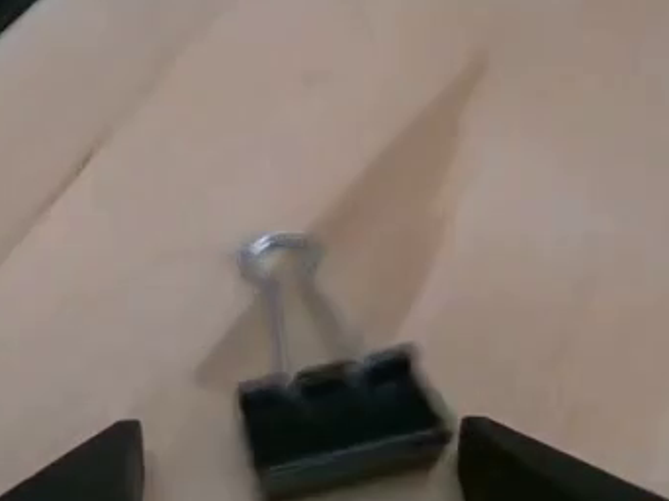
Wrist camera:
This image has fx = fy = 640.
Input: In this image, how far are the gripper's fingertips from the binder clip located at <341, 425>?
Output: 0.3 in
